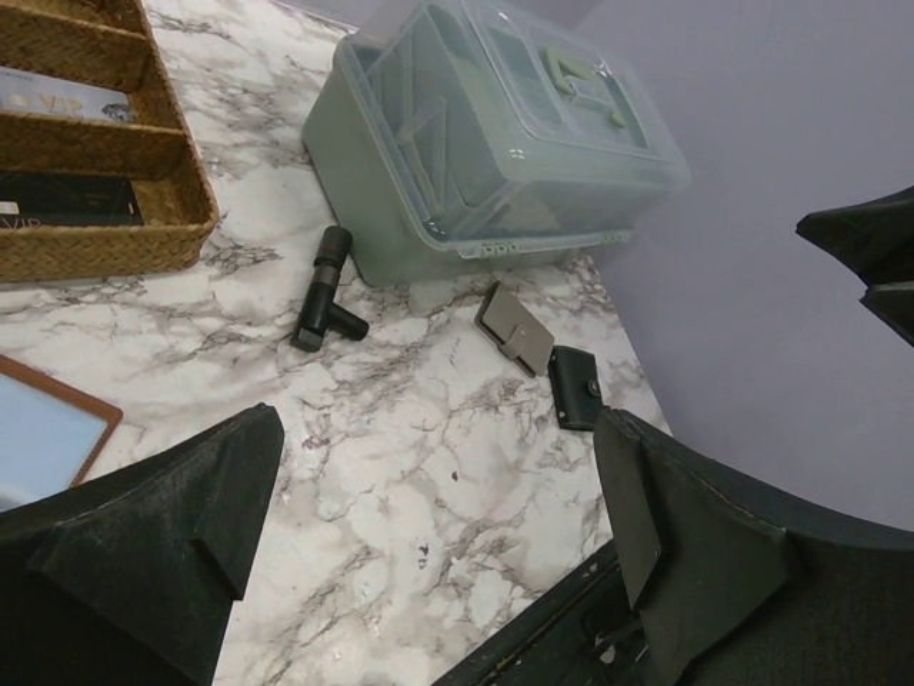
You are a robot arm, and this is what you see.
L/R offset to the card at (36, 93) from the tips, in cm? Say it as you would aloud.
Thirty centimetres to the left
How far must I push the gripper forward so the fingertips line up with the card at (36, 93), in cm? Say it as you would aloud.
Thirty-two centimetres
